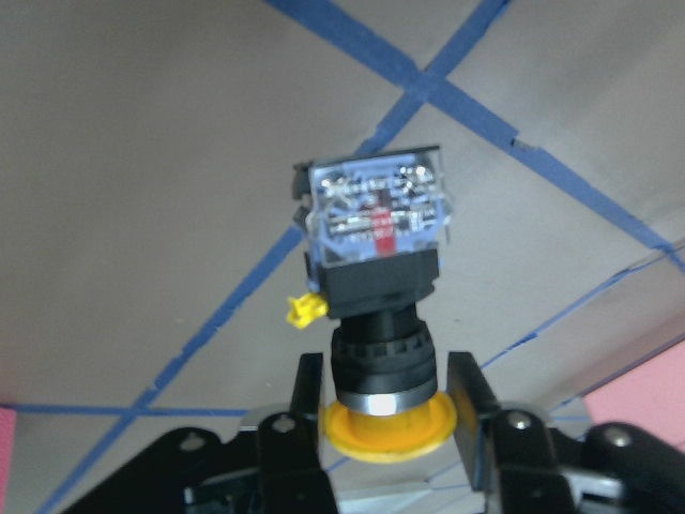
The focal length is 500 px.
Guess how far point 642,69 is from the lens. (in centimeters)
19.7cm
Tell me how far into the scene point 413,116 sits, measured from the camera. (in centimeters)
17.9cm
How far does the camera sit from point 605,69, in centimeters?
19.1cm
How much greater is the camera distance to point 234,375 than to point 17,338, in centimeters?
8.0cm
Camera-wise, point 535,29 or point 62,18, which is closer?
point 62,18
